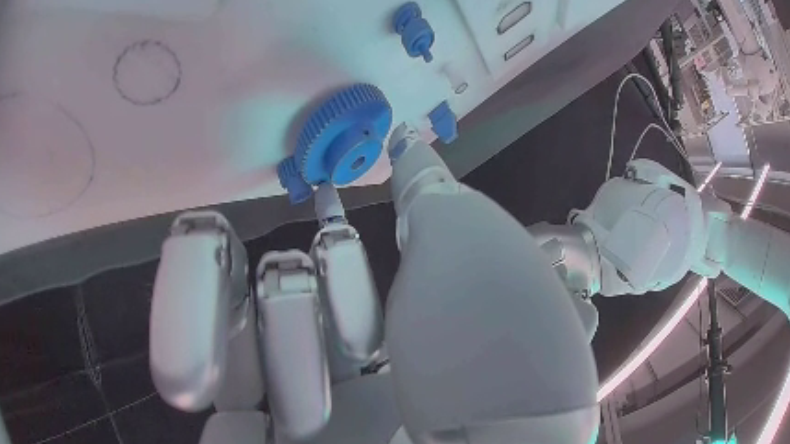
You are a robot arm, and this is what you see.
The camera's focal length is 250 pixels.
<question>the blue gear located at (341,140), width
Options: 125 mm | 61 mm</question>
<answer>61 mm</answer>
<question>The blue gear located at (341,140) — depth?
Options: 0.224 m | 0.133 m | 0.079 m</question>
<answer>0.133 m</answer>
